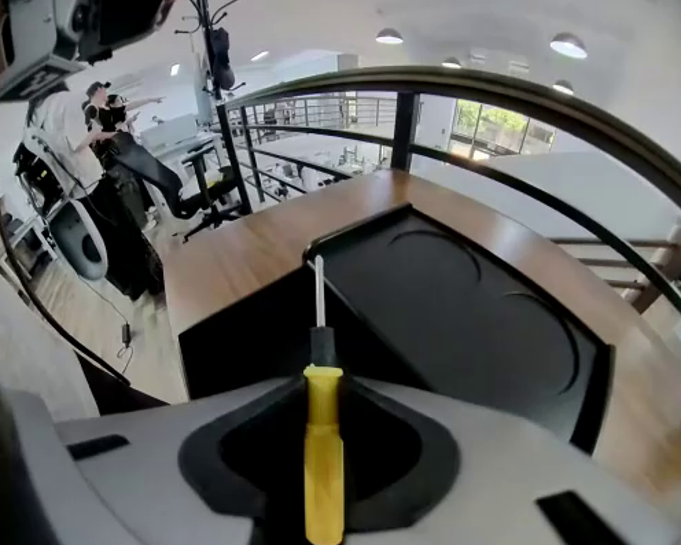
Input: Would you say point (291, 239) or the box at (471, 305) is farther from the camera?
A) point (291, 239)
B) the box at (471, 305)
Output: A)
Input: Would you say point (404, 236) or point (442, 299) is farther from the camera?
A) point (404, 236)
B) point (442, 299)
Output: A)
Input: Would you say point (353, 184) or point (485, 319) is farther from the camera?
A) point (353, 184)
B) point (485, 319)
Output: A)
Input: Would you say point (375, 236) or point (154, 232) is farther from the camera?
A) point (154, 232)
B) point (375, 236)
Output: A)
Input: What's the spatial distance between the box at (471, 305) and point (375, 236)?
A) 10.4 centimetres
B) 16.9 centimetres
Output: A)
Input: Work out how far point (154, 232) is from point (353, 184).
A) 265.6 centimetres
B) 127.9 centimetres
Output: A)
